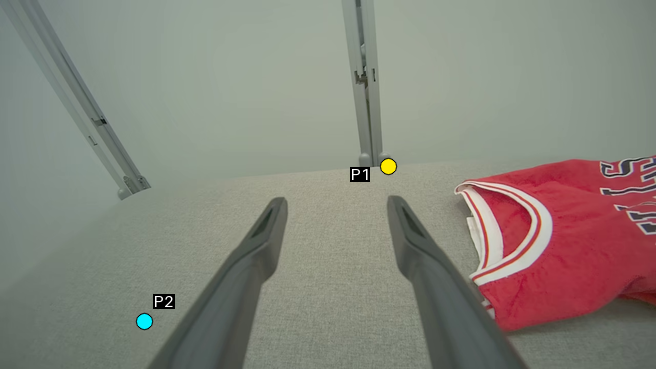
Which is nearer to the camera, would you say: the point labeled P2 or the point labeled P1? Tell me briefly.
It's the point labeled P2.
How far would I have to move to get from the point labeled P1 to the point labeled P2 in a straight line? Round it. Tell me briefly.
approx 44 centimetres
